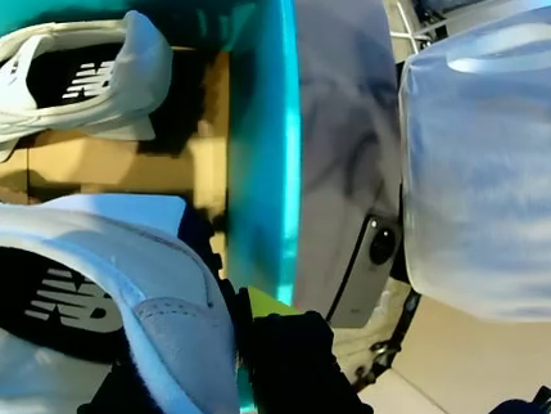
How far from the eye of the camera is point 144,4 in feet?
0.46

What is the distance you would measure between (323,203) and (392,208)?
0.12m

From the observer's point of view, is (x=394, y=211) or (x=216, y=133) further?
(x=394, y=211)

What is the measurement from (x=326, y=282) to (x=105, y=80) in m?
0.32

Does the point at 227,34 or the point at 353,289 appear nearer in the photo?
the point at 227,34

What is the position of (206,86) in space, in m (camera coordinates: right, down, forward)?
(-0.065, -0.116, 0.238)

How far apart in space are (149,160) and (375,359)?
189.9cm

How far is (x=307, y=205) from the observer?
30.2cm

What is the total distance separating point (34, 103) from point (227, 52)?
0.628 ft

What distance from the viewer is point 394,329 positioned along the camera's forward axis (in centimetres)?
159.0

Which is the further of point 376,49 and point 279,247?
point 376,49

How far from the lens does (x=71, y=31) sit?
4.64 inches

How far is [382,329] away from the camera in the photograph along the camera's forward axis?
5.048 ft

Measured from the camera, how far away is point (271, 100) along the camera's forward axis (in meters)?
0.15

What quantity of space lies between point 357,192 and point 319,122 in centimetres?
9.7

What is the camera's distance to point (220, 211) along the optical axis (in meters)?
0.26

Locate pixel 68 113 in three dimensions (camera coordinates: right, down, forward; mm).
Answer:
(-128, -58, 127)

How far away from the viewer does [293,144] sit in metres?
0.13

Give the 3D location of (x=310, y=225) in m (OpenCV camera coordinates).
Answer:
(0.040, 0.021, 0.307)

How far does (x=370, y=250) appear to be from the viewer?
0.34 metres

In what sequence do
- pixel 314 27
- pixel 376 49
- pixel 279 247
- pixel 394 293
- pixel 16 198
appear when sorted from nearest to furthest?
pixel 279 247 → pixel 16 198 → pixel 314 27 → pixel 376 49 → pixel 394 293

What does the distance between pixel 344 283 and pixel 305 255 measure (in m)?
0.08

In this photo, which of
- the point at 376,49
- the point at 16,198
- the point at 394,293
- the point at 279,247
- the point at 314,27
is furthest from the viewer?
the point at 394,293
